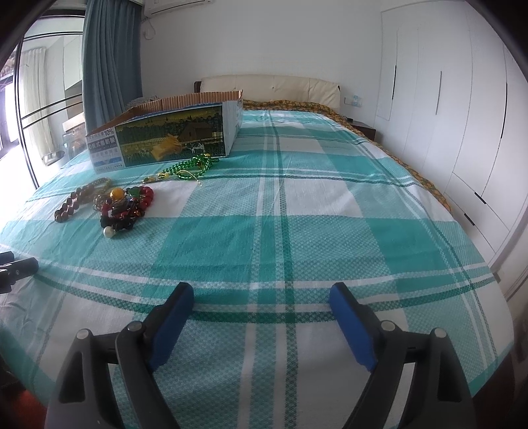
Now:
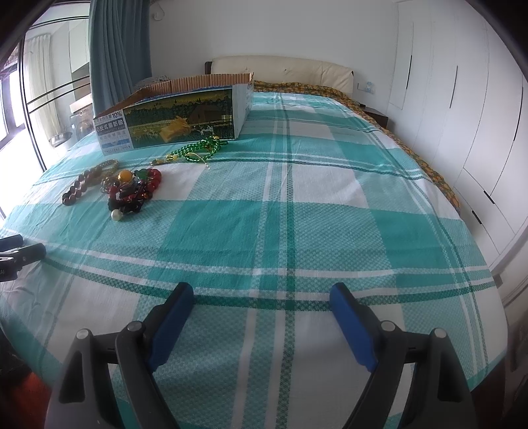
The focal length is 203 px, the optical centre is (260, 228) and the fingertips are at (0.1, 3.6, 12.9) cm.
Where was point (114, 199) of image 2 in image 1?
[106, 217]
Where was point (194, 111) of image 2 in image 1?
[185, 129]
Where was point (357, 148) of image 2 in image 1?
[347, 160]
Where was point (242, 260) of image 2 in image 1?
[238, 274]
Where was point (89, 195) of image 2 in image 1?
[81, 212]
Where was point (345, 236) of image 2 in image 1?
[341, 245]
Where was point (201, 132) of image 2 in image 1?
[192, 149]
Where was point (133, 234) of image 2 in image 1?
[126, 251]
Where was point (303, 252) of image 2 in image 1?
[300, 264]
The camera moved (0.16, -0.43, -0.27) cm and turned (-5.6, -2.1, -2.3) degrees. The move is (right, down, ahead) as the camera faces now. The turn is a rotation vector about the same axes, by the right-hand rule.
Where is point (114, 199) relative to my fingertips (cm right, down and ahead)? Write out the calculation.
Same point in image 1: (106, 217)
Lens distortion: too large to triangulate
Depth ~ 16.5 cm
Right of the camera ~ -14.7 cm
Down from the camera ~ -2.9 cm
Offset = (right, down, depth) - fingertips = (-14.7, -2.9, 16.5) - (0.1, 3.6, 12.9) = (-14.8, -6.5, 3.6) cm
Between the fingers? no
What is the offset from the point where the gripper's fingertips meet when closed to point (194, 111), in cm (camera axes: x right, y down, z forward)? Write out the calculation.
Same point in image 1: (185, 129)
Lens distortion: too large to triangulate
Depth ~ 24.5 cm
Right of the camera ~ -9.4 cm
Down from the camera ~ -16.7 cm
Offset = (right, down, depth) - fingertips = (-9.4, -16.7, 24.5) - (0.1, 3.6, 12.9) = (-9.5, -20.3, 11.6) cm
Between the fingers? no
